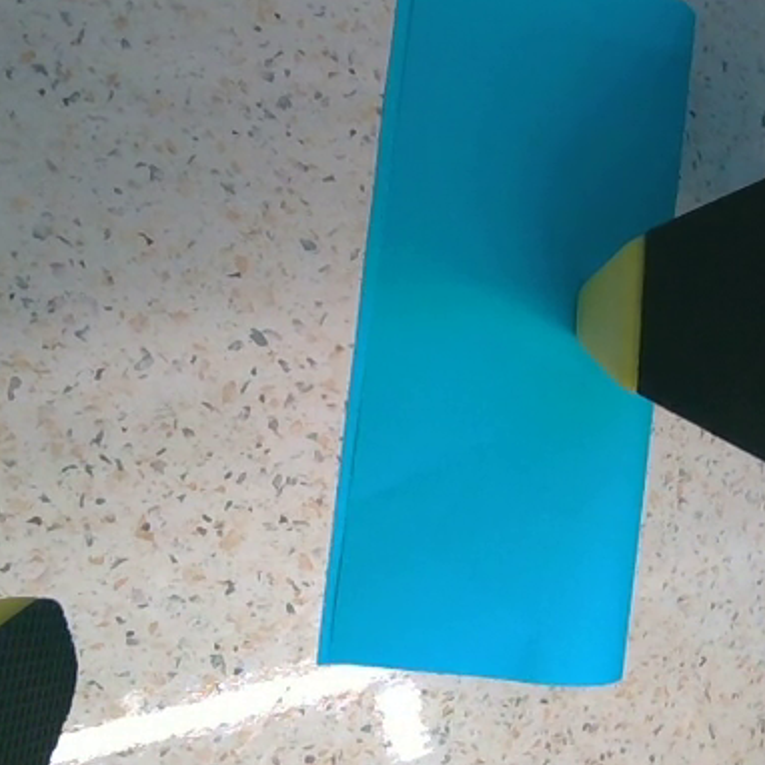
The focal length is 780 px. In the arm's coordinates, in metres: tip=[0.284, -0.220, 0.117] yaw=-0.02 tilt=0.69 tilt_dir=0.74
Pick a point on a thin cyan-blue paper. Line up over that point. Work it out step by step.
Thin cyan-blue paper: pixel (495, 453)
Where the gripper would land: (216, 489)
Offset right in the image: about 0.079 m
Offset up in the image: about 0.004 m
Image right, in the arm's axes = (cos(yaw), sin(yaw)) = (cos(-0.02), sin(-0.02)) = (1.000, -0.020)
Image up, in the arm's axes = (-sin(yaw), cos(yaw)) = (0.020, 1.000)
Move = offset right * image right + offset up * image up = 0.079 * (1.000, -0.020) + 0.004 * (0.020, 1.000) = (0.079, 0.002) m
Goal = tip + move = (0.284, -0.220) + (0.079, 0.002) = (0.363, -0.218) m
Length of the move = sqrt(0.079^2 + 0.002^2) = 0.079 m
Lined up already (within 0.02 m)? 0.079 >= 0.02, so no
